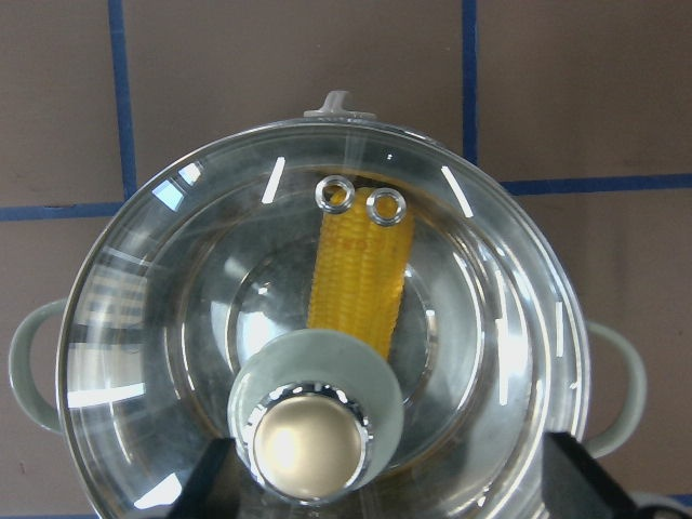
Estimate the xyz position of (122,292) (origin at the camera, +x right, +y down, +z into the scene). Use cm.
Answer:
(-10.8, 1.7, 23.5)

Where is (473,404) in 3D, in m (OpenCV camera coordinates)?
(0.071, 0.088, 0.294)

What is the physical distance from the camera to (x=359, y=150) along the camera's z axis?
0.226 metres

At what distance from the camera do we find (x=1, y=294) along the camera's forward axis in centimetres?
36.6

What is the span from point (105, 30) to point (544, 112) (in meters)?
0.307

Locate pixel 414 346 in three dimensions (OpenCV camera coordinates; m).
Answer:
(0.040, 0.059, 0.325)

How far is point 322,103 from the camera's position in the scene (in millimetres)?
345

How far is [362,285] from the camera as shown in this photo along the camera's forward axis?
0.866 ft

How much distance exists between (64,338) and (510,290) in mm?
209

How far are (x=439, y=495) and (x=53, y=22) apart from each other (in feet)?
1.287

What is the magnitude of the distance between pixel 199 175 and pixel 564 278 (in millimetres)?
168

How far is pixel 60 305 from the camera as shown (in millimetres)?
246

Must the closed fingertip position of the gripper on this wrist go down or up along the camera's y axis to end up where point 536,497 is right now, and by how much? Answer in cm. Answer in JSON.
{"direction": "down", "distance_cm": 5.3}

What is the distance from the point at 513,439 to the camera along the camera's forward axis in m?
0.250

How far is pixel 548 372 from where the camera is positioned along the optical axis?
235 mm

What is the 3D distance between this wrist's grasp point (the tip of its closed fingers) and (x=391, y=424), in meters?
0.031

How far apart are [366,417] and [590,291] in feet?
0.812

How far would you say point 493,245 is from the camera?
0.236 m

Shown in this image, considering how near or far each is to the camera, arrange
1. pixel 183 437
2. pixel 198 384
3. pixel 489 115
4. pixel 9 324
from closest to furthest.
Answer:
1. pixel 183 437
2. pixel 198 384
3. pixel 489 115
4. pixel 9 324

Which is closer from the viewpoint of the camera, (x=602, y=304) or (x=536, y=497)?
(x=536, y=497)

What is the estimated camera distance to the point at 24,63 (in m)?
0.345

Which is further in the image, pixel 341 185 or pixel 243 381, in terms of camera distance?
pixel 341 185

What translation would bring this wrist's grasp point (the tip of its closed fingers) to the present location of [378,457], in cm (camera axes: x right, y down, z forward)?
(-0.1, 1.4, 2.5)

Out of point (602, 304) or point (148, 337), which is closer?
point (148, 337)

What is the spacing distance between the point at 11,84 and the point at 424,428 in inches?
14.36

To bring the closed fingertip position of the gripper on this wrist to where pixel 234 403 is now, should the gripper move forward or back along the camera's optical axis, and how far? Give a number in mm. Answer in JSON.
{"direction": "forward", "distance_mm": 38}

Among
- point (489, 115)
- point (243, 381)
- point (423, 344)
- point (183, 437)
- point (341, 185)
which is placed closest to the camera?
point (243, 381)
